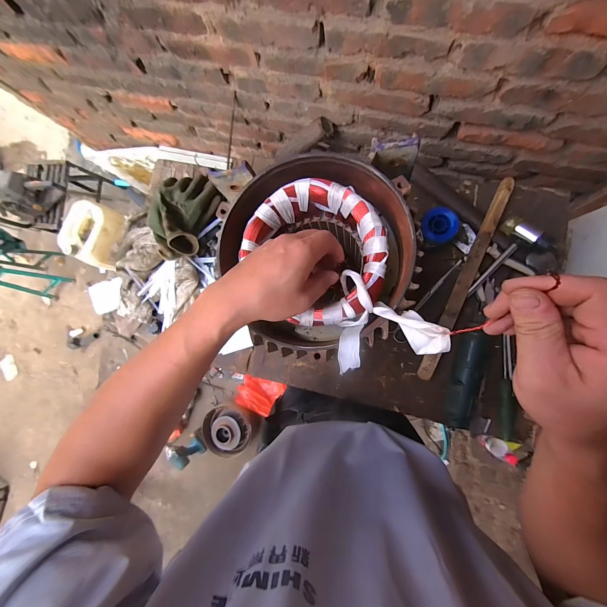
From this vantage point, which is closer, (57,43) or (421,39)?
(421,39)

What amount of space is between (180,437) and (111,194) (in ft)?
5.21

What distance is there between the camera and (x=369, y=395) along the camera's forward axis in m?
0.55

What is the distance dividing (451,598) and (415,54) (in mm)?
757

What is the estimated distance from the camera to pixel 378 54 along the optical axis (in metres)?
0.54

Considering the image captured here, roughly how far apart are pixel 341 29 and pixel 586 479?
0.71 m

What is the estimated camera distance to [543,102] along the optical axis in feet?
1.78

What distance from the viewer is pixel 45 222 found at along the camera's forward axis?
1.48 meters

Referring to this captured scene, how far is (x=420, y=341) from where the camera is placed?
10.40 inches

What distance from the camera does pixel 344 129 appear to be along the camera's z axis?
75.8 centimetres

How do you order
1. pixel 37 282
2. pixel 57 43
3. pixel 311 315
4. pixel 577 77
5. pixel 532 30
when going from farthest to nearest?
1. pixel 37 282
2. pixel 57 43
3. pixel 577 77
4. pixel 532 30
5. pixel 311 315

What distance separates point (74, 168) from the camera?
1.44 m

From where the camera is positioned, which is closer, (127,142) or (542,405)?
(542,405)

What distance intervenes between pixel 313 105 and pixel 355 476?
0.81 m

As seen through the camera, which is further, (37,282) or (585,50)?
(37,282)

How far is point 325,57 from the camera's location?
568mm

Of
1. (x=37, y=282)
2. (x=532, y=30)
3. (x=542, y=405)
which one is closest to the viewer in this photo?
(x=542, y=405)

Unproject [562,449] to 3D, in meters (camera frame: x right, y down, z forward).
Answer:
(0.184, 0.104, 0.196)

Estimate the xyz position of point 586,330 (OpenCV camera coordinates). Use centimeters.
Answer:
(16.6, 1.6, 16.1)

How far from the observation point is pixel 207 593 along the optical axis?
20.6 centimetres

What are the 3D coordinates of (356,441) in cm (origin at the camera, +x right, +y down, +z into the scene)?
(7.8, 20.2, 40.3)

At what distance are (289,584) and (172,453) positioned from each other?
134.5 centimetres

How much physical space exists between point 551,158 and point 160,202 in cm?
92.3
